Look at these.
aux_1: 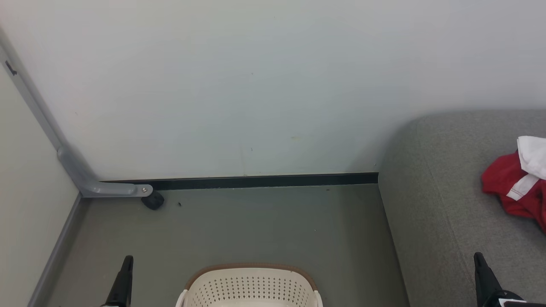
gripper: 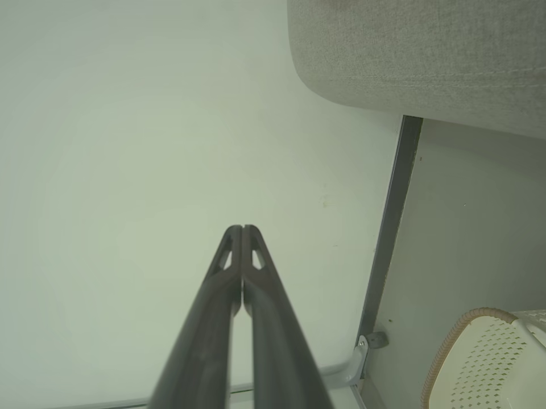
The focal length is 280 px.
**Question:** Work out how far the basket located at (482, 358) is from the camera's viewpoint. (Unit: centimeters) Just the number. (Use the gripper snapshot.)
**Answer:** 43.3

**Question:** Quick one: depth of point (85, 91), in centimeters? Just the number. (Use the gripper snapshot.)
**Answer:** 47.4

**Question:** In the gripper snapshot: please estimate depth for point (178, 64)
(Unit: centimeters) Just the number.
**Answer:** 49.6

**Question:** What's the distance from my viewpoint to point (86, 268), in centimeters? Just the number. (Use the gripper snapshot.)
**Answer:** 59.7

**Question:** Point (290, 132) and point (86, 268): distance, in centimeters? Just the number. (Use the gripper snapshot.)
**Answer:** 54.6

